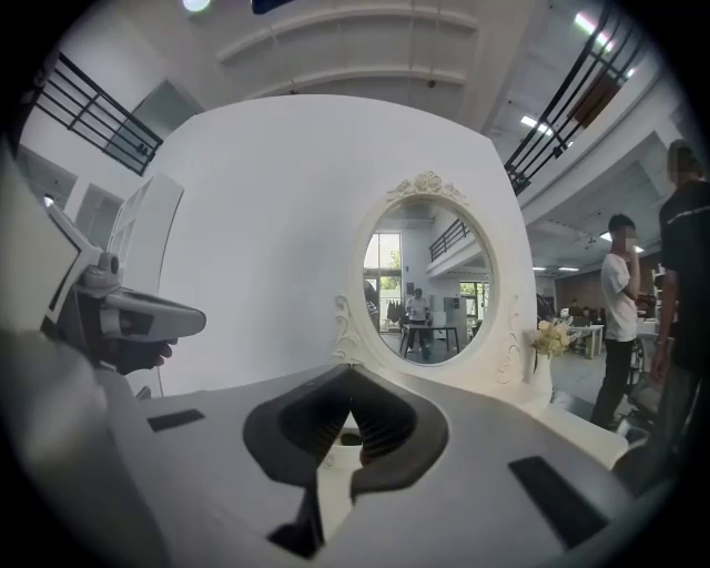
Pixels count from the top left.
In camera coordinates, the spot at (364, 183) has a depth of 0.615 m.
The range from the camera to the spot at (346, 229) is 0.593 m.
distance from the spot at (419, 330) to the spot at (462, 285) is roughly 0.223 m
